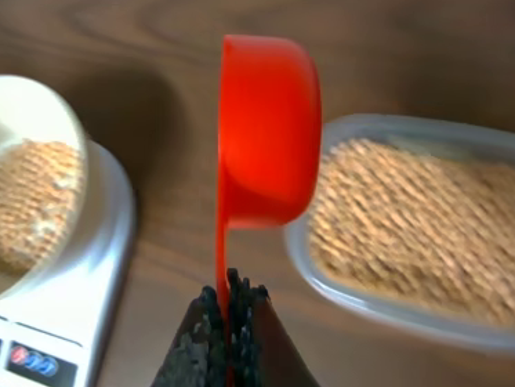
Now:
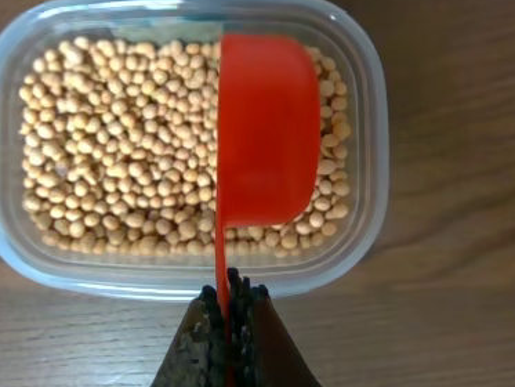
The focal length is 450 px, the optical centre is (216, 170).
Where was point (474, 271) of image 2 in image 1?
out of view
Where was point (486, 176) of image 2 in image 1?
out of view
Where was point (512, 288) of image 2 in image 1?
out of view
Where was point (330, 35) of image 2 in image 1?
out of view
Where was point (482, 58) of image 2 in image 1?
out of view
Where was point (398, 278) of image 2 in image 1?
out of view
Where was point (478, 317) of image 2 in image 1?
out of view
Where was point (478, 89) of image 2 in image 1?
out of view
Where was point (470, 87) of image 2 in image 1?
out of view
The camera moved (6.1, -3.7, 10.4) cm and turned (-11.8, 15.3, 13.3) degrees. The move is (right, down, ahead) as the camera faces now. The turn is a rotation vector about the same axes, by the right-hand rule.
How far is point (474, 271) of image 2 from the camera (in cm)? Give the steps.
In image 1: out of view, so can't triangulate
Depth ≈ 23.3 cm
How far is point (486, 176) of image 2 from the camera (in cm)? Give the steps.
In image 1: out of view, so can't triangulate
Depth ≈ 23.6 cm
